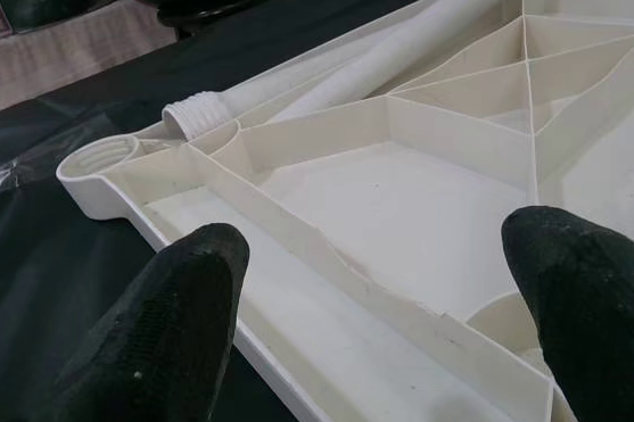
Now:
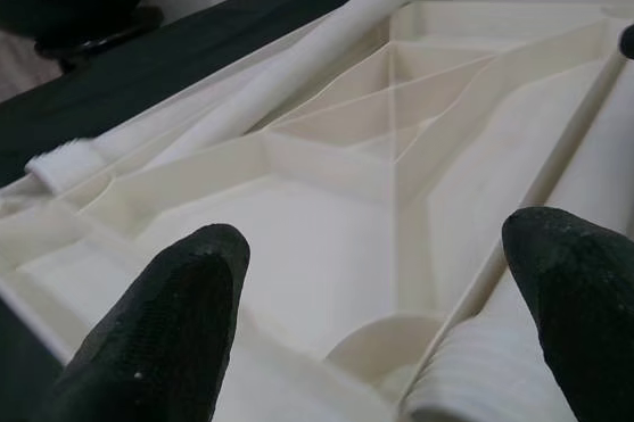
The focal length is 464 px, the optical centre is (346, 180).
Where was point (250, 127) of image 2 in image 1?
[372, 92]
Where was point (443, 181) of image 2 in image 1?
[586, 161]
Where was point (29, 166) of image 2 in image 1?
[164, 112]
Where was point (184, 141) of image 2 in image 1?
[307, 100]
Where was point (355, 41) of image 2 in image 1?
[483, 13]
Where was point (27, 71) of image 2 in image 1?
[148, 37]
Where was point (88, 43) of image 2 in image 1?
[204, 13]
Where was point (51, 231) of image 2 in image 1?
[180, 174]
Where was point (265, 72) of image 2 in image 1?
[389, 38]
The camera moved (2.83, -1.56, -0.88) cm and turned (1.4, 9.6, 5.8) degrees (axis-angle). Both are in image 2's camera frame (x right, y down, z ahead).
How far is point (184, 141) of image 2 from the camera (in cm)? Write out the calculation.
Same point in image 1: (307, 100)
Lens distortion: small
Corrected for the turn = (307, 100) rotated by (-1.4, -9.6, -5.8) degrees = (220, 118)
Parallax in x = 220 - 184 = 36 px
Pixels from centre = 220 - 346 = -126 px
Depth = (focal length * move right - pixels from centre * move ahead) / parallax = (464 * 2.83 - (-126) * (-0.88)) / 36 = (1313.12 - 110.88) / 36 = 1202.24 / 36 = 33.4 cm
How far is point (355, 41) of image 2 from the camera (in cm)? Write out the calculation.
Same point in image 1: (483, 13)
Lens distortion: small
Corrected for the turn = (483, 13) rotated by (-1.4, -9.6, -5.8) degrees = (385, 22)
Parallax in x = 385 - 355 = 30 px
Pixels from centre = 385 - 346 = 39 px
Depth = (focal length * move right - pixels from centre * move ahead) / parallax = (464 * 2.83 - 39 * (-0.88)) / 30 = (1313.12 - (-34.32)) / 30 = 1347.44 / 30 = 44.9 cm
